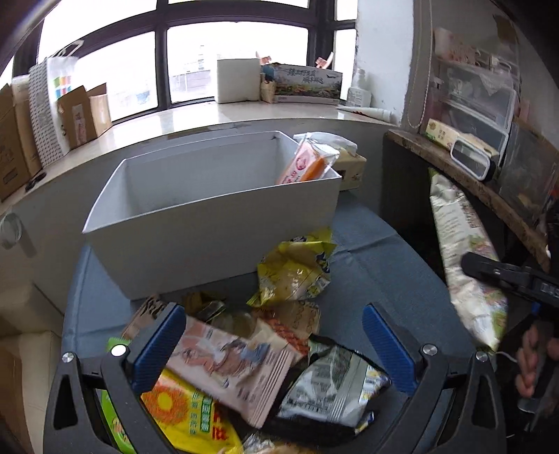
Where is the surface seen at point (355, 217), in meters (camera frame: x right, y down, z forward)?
(0.145, -0.044, 0.371)

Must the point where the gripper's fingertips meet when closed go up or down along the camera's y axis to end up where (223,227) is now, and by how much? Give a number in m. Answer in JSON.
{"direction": "up", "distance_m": 0.049}

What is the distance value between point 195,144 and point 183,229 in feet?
0.674

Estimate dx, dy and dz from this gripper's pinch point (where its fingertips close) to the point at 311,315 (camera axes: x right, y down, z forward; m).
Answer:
(0.038, 0.042, 0.084)

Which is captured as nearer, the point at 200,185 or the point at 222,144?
the point at 222,144

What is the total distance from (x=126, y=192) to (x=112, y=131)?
471 millimetres

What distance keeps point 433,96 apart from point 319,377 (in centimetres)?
84.0

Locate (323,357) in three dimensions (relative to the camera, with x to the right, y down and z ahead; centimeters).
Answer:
(4.1, 10.0, 16.4)

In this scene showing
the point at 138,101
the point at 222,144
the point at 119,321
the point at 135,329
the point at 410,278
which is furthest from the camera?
the point at 138,101

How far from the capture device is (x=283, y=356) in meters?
0.161

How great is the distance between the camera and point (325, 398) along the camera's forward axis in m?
0.129

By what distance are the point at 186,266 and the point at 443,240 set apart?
0.879 ft

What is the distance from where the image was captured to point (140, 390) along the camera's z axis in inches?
2.07

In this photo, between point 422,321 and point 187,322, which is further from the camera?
point 422,321

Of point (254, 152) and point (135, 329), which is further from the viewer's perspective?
point (254, 152)

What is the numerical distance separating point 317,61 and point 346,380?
98.9 centimetres

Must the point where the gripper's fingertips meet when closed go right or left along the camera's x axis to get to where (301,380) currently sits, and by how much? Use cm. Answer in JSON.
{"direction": "right", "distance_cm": 2.1}

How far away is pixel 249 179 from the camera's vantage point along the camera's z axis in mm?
400

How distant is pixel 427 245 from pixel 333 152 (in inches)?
43.79

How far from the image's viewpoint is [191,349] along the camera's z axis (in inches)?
6.41

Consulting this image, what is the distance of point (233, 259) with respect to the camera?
24.8cm

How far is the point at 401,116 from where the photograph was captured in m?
0.531

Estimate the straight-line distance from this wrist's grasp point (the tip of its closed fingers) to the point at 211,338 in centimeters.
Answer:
8.3

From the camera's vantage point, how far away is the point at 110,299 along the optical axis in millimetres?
226

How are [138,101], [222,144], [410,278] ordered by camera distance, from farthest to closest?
[138,101] → [222,144] → [410,278]

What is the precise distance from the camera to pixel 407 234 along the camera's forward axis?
3.435 ft

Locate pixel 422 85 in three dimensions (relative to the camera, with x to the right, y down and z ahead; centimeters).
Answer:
(48.1, -51.3, 43.3)
